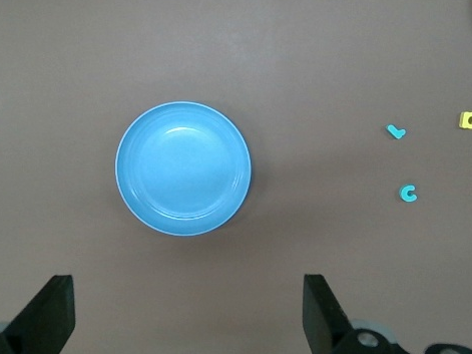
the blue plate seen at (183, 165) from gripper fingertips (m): 0.42
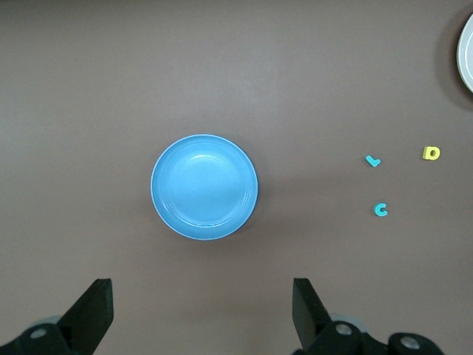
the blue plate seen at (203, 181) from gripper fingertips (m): 0.42
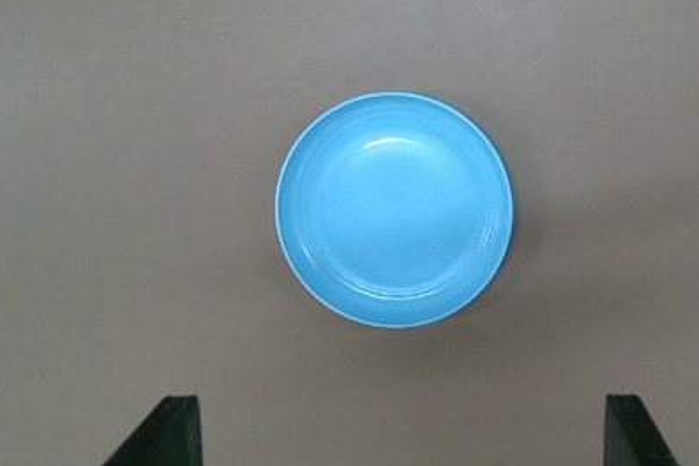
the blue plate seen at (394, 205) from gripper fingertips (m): 0.42
